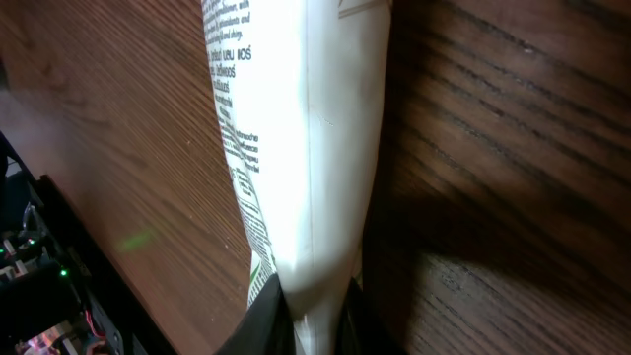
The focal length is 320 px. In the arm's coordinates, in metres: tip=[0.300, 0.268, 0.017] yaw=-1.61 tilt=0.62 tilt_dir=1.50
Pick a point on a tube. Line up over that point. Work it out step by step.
Tube: at (297, 50)
Spot straight below the gripper: (359, 245)
Error right in the image ~ 0.000 m
Error up in the image ~ 0.067 m
Image right, in the arm's axes = (cos(yaw), sin(yaw)) = (cos(-1.61), sin(-1.61)) = (-0.039, -0.999)
Image up, in the arm's axes = (-sin(yaw), cos(yaw)) = (0.999, -0.039)
Move = error right * image right + error up * image up = 0.000 * (-0.039, -0.999) + 0.067 * (0.999, -0.039) = (0.067, -0.003) m
Target = tip + move = (0.300, 0.268) + (0.067, -0.003) = (0.367, 0.265) m
Length of the move = sqrt(0.067**2 + (-0.003)**2) = 0.067 m
Lined up before the move (within 0.02 m)? 0.067 >= 0.02, so no
